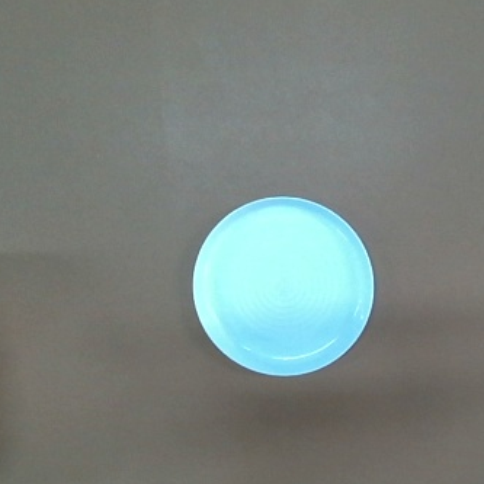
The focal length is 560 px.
Question: how wide is the light blue plate, more than 20 inches? Reply YES or NO.
Answer: NO

Question: How far does the light blue plate lie from the point of view of this shot? (in inches) Round it.
Answer: 23

